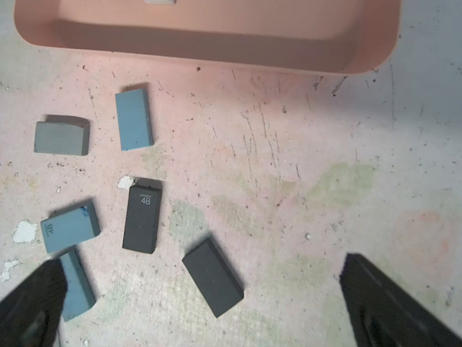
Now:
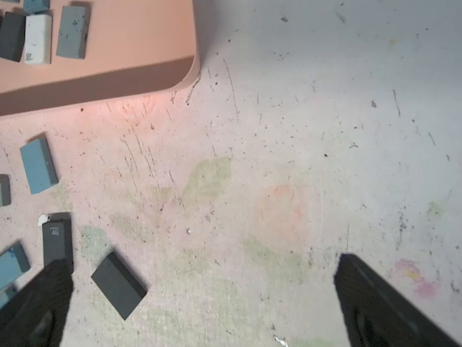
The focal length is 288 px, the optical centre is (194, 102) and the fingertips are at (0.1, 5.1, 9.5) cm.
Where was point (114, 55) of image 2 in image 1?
[256, 16]
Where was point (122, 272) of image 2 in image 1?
[221, 263]
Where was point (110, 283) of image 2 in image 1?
[206, 272]
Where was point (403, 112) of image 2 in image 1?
out of view
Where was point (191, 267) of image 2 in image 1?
[303, 276]
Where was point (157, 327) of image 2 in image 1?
[249, 331]
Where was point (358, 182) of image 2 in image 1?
out of view
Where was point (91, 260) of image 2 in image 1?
[179, 240]
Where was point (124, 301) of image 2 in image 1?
[221, 296]
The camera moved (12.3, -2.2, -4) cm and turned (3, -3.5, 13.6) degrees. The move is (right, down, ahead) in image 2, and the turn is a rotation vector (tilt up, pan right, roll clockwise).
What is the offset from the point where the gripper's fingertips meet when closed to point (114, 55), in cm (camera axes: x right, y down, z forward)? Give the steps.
Same point in image 1: (256, 16)
Lens distortion: small
Without the rotation = (256, 16) rotated by (-3, 3.5, -13.6) degrees = (253, 17)
Shift in x = 253 - 114 = 139 px
Pixels from centre = 253 - 194 = 59 px
Depth = (focal length * move right - pixels from centre * move ahead) / shift = (288 * 12.3 - 59 * (-4)) / 139 = (3542.4 - (-236)) / 139 = 3778.4 / 139 = 27.2 cm
Right of the camera ≈ -7.6 cm
Down from the camera ≈ -4.2 cm
From the fingertips = (right, down, depth) - fingertips = (-7.6, -4.2, 27.2) - (0.1, 5.1, 9.5) = (-7.7, -9.3, 17.7) cm
Would closing now pinch that exact spot? no
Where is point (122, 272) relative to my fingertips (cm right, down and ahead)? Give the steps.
Same point in image 1: (221, 263)
Lens distortion: small
Without the rotation = (221, 263) rotated by (-3, 3.5, -13.6) degrees = (281, 272)
Shift in x = 281 - 122 = 159 px
Pixels from centre = 281 - 194 = 87 px
Depth = (focal length * move right - pixels from centre * move ahead) / shift = (288 * 12.3 - 87 * (-4)) / 159 = (3542.4 - (-348)) / 159 = 3890.4 / 159 = 24.5 cm
Right of the camera ≈ -6.2 cm
Down from the camera ≈ 13.4 cm
From the fingertips = (right, down, depth) - fingertips = (-6.2, 13.4, 24.5) - (0.1, 5.1, 9.5) = (-6.3, 8.3, 15.0) cm
Would closing now pinch that exact spot? no
